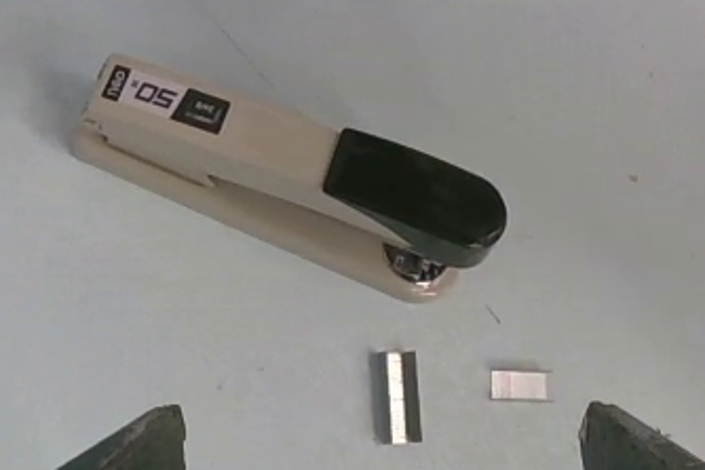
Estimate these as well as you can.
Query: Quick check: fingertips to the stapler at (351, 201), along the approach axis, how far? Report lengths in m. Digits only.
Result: 0.121
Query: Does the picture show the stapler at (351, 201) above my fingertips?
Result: yes
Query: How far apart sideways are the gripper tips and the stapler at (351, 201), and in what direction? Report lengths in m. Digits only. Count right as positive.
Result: -0.010
